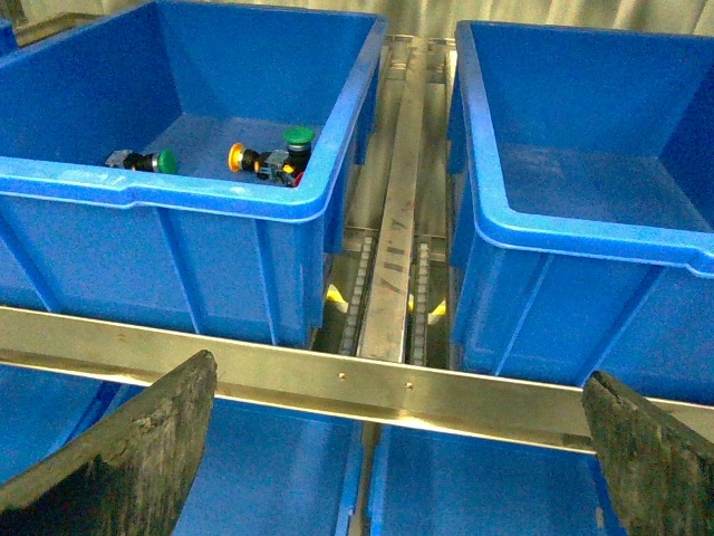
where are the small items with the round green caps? in the upper left bin
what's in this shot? Blue plastic bins sit on a metal rack, with a few small dark items in the left one and two dark gripper fingers at the bottom corners.
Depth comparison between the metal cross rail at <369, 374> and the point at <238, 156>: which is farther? point at <238, 156>
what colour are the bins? blue
